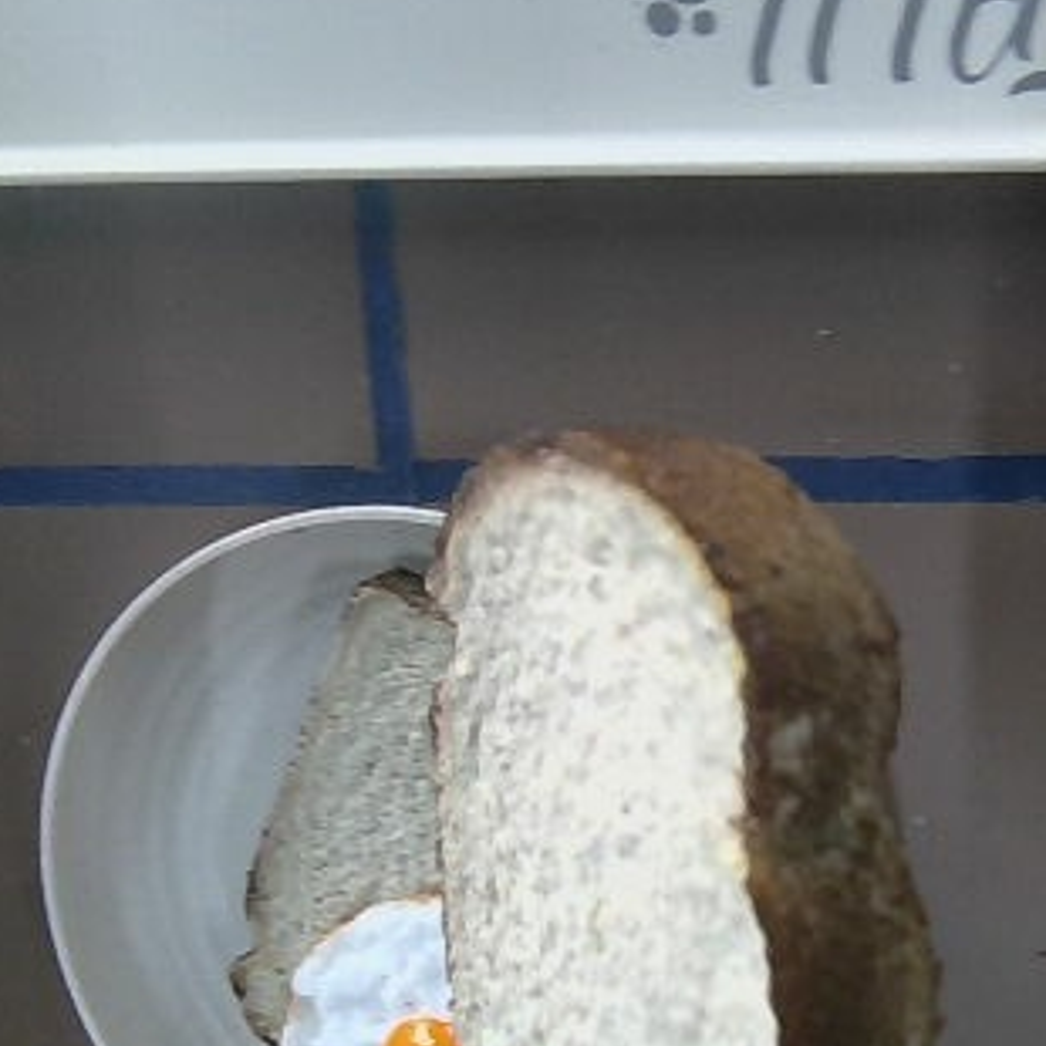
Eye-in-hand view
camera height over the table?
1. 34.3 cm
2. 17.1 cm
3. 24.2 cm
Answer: 1. 34.3 cm
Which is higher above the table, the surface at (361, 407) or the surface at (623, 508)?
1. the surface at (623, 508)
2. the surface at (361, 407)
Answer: 1. the surface at (623, 508)
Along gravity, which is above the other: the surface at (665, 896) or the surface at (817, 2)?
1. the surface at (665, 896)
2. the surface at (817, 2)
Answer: 1. the surface at (665, 896)
